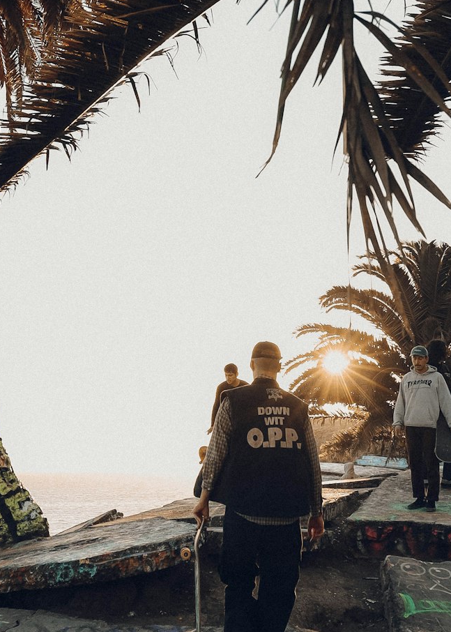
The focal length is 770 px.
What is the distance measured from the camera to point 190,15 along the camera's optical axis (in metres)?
4.34

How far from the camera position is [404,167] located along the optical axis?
2047 millimetres

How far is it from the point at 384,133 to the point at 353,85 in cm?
16

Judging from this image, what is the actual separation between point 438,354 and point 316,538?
4.84 metres

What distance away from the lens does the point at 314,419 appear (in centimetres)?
1705

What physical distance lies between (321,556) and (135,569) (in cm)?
195

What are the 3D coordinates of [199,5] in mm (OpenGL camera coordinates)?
(-145, 1756, -4300)

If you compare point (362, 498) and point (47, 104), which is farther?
point (362, 498)

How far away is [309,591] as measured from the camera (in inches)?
244

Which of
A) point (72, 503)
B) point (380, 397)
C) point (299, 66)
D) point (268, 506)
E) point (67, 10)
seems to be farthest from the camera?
point (72, 503)

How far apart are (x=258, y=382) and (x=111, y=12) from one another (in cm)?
243

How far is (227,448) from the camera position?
3.99m

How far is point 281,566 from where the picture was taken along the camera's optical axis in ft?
12.6

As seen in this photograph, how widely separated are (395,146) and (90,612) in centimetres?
467

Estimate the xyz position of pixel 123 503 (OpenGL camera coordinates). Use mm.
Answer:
(-8194, -15196, -64048)

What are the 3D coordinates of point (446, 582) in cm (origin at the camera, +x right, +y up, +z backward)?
(165, -198, -578)

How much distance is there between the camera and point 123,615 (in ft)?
18.6

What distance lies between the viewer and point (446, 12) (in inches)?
181

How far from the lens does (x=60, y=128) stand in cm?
505

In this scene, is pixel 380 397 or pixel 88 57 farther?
pixel 380 397

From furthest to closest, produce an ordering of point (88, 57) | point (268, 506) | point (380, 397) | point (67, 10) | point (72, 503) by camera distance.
point (72, 503)
point (380, 397)
point (67, 10)
point (88, 57)
point (268, 506)

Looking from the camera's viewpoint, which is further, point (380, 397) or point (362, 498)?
point (380, 397)

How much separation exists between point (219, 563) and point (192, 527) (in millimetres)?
2502
